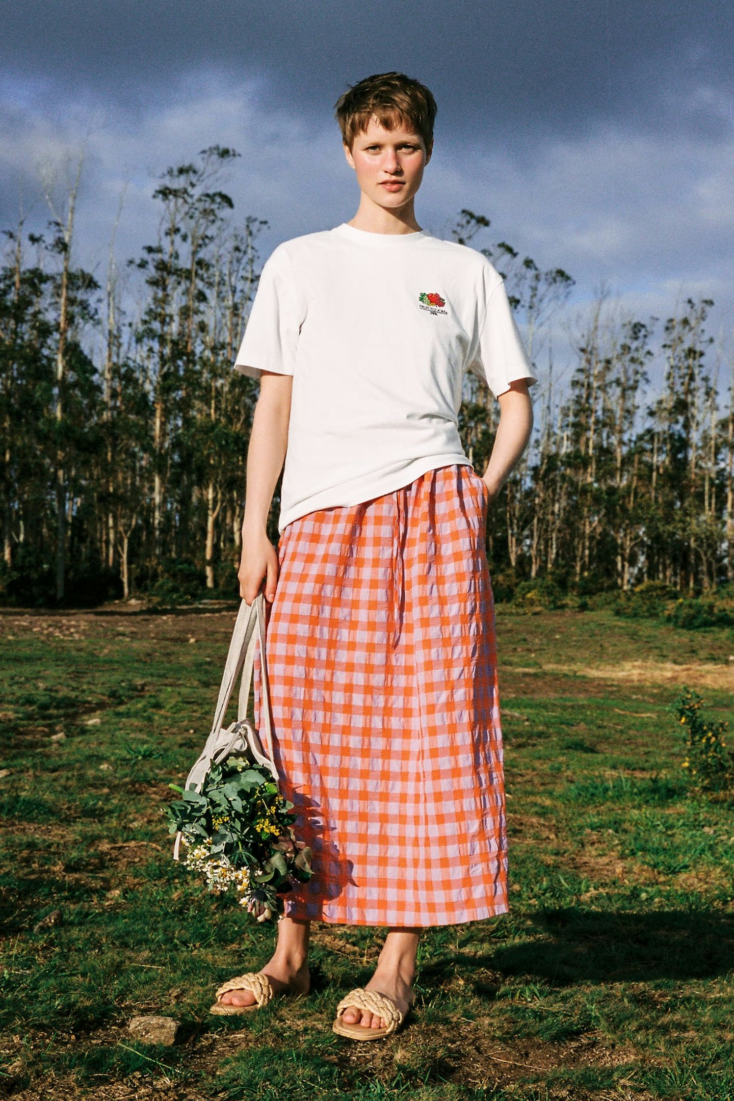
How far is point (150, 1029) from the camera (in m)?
1.857
